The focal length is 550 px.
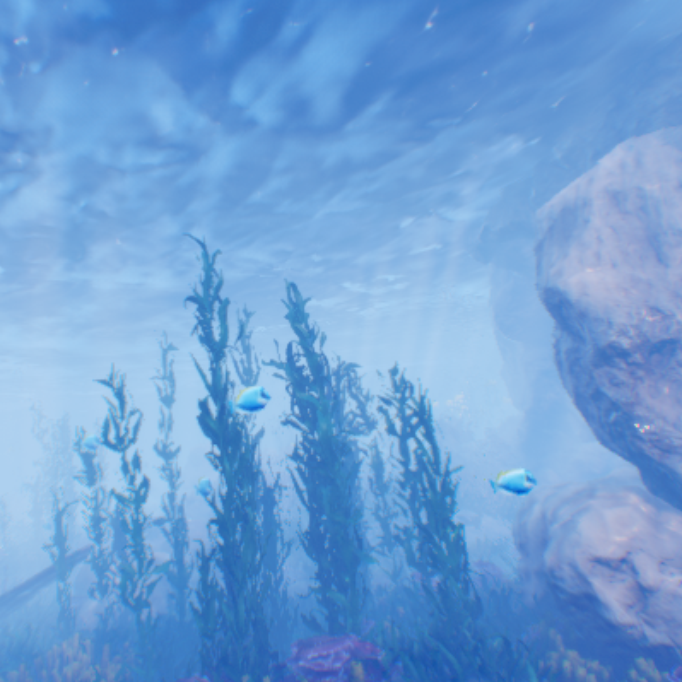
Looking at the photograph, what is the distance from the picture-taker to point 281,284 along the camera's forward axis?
2831 cm

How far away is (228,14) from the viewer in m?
9.70

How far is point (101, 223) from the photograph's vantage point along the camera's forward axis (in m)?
17.3

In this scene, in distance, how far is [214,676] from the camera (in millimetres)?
8863

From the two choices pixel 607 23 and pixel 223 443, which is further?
pixel 607 23

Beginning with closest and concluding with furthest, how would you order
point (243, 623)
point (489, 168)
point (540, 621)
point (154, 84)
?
1. point (243, 623)
2. point (540, 621)
3. point (154, 84)
4. point (489, 168)

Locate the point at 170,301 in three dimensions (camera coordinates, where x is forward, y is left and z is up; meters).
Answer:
(28.12, 9.18, 2.13)

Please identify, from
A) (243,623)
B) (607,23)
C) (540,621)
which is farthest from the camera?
(607,23)

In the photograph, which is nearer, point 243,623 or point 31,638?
point 243,623

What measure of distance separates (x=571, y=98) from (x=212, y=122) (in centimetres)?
945

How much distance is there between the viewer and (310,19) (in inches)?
404

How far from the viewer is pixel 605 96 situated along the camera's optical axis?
15194 mm

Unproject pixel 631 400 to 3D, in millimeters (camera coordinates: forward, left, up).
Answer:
(10196, -4973, -1011)

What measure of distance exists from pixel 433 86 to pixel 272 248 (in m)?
10.9

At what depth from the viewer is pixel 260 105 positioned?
12626 millimetres

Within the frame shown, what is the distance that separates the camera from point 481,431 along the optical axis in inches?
2673

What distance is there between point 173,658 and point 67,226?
13.2m

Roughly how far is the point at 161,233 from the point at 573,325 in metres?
14.0

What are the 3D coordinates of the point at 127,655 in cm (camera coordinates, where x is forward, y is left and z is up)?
(1178, 475, -689)

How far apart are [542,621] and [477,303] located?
33482 mm

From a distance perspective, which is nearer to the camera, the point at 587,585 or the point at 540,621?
the point at 587,585

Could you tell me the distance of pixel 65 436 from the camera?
3244 centimetres

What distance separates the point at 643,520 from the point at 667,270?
486 cm
